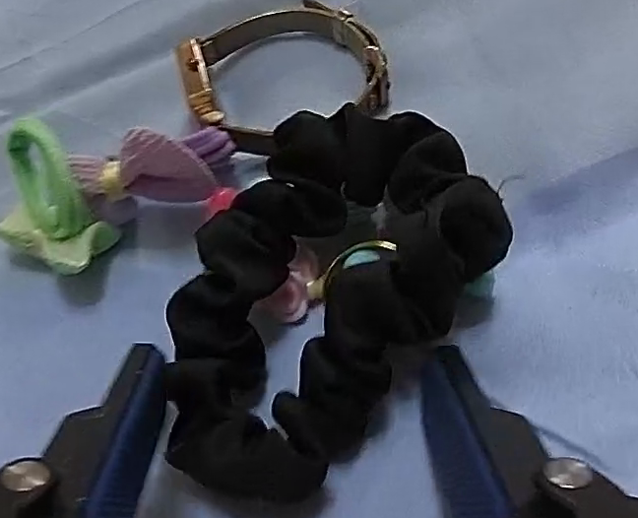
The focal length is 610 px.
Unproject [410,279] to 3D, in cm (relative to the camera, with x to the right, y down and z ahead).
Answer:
(1.7, 0.4, 11.3)

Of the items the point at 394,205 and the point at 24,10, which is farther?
the point at 24,10

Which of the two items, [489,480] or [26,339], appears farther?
[26,339]

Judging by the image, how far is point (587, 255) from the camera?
0.429 ft

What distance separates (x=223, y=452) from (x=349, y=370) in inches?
1.15

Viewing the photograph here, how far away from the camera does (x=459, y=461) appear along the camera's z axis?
0.319 feet

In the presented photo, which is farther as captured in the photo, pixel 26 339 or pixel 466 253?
pixel 26 339

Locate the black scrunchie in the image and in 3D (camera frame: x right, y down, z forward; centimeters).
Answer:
[338,286], at (0.4, 0.5, 11.8)

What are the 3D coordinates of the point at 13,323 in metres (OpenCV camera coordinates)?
(-0.090, 0.021, 0.163)

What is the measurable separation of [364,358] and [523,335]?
3.7cm

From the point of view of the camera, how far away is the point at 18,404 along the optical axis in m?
0.15

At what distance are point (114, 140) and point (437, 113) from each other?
10.4 centimetres

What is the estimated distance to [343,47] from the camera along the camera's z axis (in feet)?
0.60

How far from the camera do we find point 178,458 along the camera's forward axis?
0.395ft

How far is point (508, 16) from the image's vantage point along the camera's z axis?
171 millimetres

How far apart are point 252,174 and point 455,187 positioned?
66mm

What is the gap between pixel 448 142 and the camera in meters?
0.13

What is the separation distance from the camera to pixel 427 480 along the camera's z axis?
0.12m
